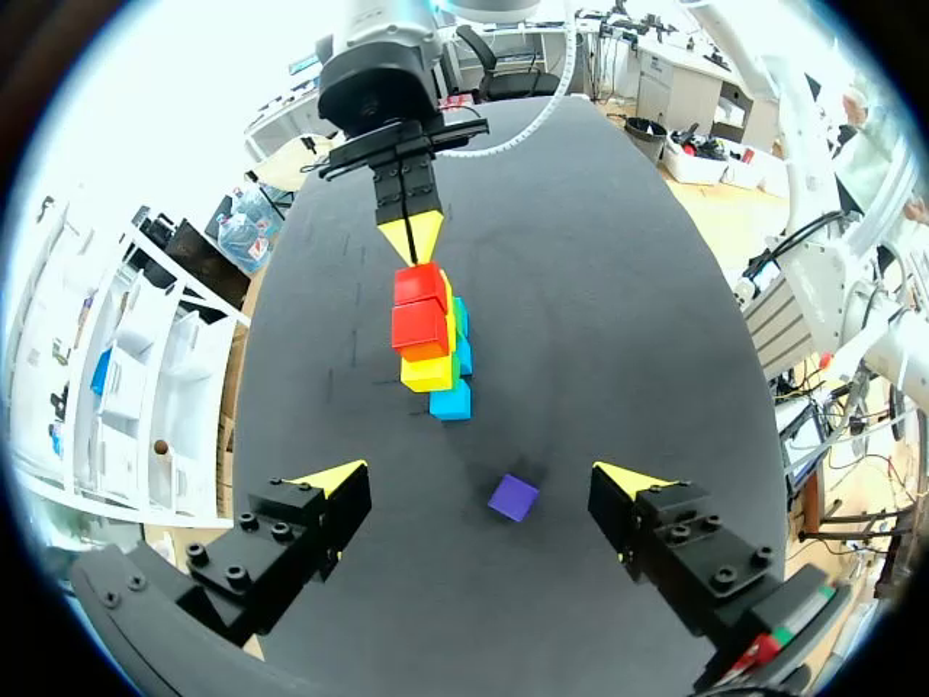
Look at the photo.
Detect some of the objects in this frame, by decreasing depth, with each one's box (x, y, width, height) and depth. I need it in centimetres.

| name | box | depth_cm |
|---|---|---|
| plastic water bottle | [232, 186, 48, 54] | 142.6 |
| plastic water bottle | [216, 212, 54, 61] | 141.0 |
| white storage box | [662, 138, 65, 46] | 121.6 |
| black trash bin | [624, 118, 44, 46] | 117.1 |
| blue cube | [453, 296, 16, 42] | 29.3 |
| blue cube | [456, 337, 17, 39] | 27.7 |
| blue cube | [430, 378, 42, 43] | 25.6 |
| purple cube | [488, 475, 51, 46] | 21.9 |
| yellow cube | [401, 354, 59, 38] | 20.5 |

